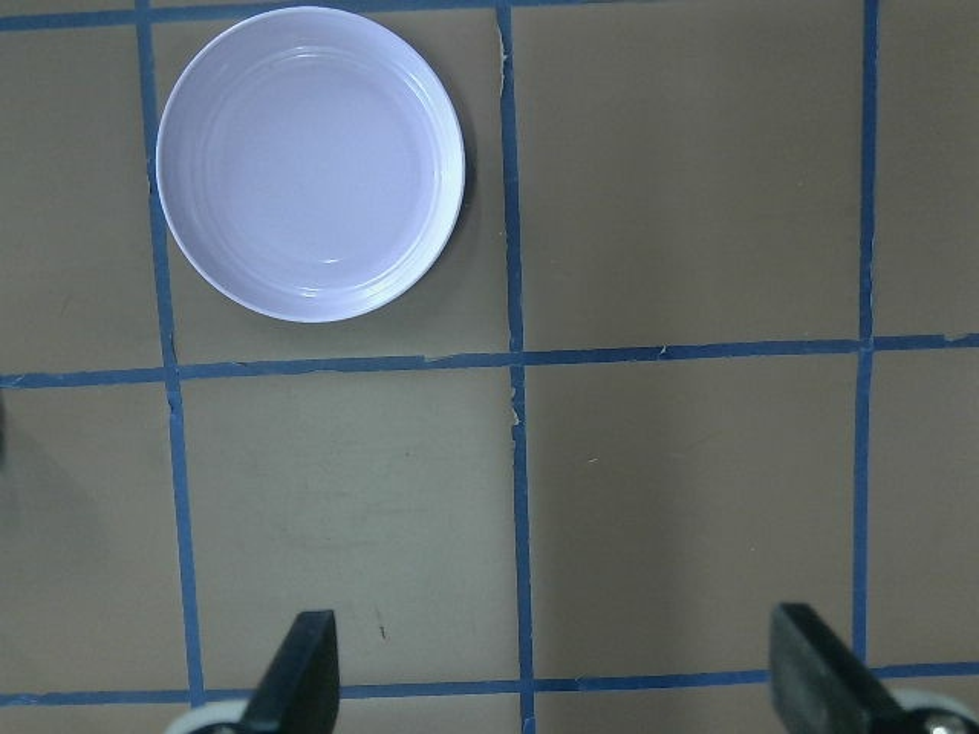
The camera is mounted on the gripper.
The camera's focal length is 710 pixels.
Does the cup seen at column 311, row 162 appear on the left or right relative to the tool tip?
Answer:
left
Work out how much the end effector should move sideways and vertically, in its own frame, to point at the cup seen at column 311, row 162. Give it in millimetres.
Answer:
139 left and 161 up
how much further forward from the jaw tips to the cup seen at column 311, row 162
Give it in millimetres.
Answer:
340
